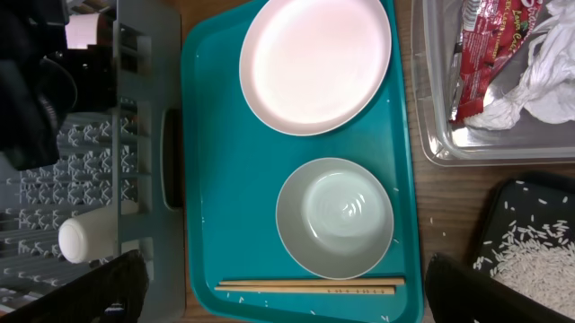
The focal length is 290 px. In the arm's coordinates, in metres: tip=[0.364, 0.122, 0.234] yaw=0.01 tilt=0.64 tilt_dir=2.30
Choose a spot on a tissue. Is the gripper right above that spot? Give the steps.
Tissue: at (538, 90)
Going straight down, the gripper lands at: (382, 202)
Offset right in the picture: about 0.124 m
Offset up in the picture: about 0.099 m
Picture right, in the arm's axes = (cos(yaw), sin(yaw)) = (cos(0.01), sin(0.01)) = (1.000, 0.010)
Picture up, in the arm's axes = (-sin(yaw), cos(yaw)) = (-0.010, 1.000)
Move = offset right * picture right + offset up * picture up = 0.124 * (1.000, 0.010) + 0.099 * (-0.010, 1.000) = (0.123, 0.100) m
Goal = tip + move = (0.364, 0.122) + (0.123, 0.100) = (0.487, 0.222) m
Length of the move = sqrt(0.123^2 + 0.100^2) = 0.159 m
Lined up (within 0.02 m)? 0.159 >= 0.02, so no
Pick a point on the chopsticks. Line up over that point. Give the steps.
Chopsticks: at (310, 286)
Going straight down, the gripper lands at: (382, 202)
Offset right in the picture: about -0.082 m
Offset up in the picture: about -0.105 m
Picture right, in the arm's axes = (cos(yaw), sin(yaw)) = (cos(0.01), sin(0.01)) = (1.000, 0.010)
Picture up, in the arm's axes = (-sin(yaw), cos(yaw)) = (-0.010, 1.000)
Move = offset right * picture right + offset up * picture up = -0.082 * (1.000, 0.010) + (-0.105) * (-0.010, 1.000) = (-0.081, -0.106) m
Goal = tip + move = (0.364, 0.122) + (-0.081, -0.106) = (0.283, 0.016) m
Length of the move = sqrt((-0.081)^2 + (-0.106)^2) = 0.133 m
Lined up already (within 0.02 m)? 0.133 >= 0.02, so no
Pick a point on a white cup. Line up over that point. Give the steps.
White cup: at (87, 238)
Going straight down, the gripper lands at: (382, 202)
Offset right in the picture: about -0.334 m
Offset up in the picture: about -0.055 m
Picture right, in the arm's axes = (cos(yaw), sin(yaw)) = (cos(0.01), sin(0.01)) = (1.000, 0.010)
Picture up, in the arm's axes = (-sin(yaw), cos(yaw)) = (-0.010, 1.000)
Move = offset right * picture right + offset up * picture up = -0.334 * (1.000, 0.010) + (-0.055) * (-0.010, 1.000) = (-0.333, -0.058) m
Goal = tip + move = (0.364, 0.122) + (-0.333, -0.058) = (0.031, 0.064) m
Length of the move = sqrt((-0.333)^2 + (-0.058)^2) = 0.338 m
Lined up already (within 0.02 m)? 0.338 >= 0.02, so no
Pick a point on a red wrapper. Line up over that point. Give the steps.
Red wrapper: at (490, 45)
Going straight down, the gripper lands at: (382, 202)
Offset right in the picture: about 0.092 m
Offset up in the picture: about 0.143 m
Picture right, in the arm's axes = (cos(yaw), sin(yaw)) = (cos(0.01), sin(0.01)) = (1.000, 0.010)
Picture up, in the arm's axes = (-sin(yaw), cos(yaw)) = (-0.010, 1.000)
Move = offset right * picture right + offset up * picture up = 0.092 * (1.000, 0.010) + 0.143 * (-0.010, 1.000) = (0.091, 0.144) m
Goal = tip + move = (0.364, 0.122) + (0.091, 0.144) = (0.455, 0.266) m
Length of the move = sqrt(0.091^2 + 0.144^2) = 0.170 m
Lined up already (within 0.02 m)? 0.170 >= 0.02, so no
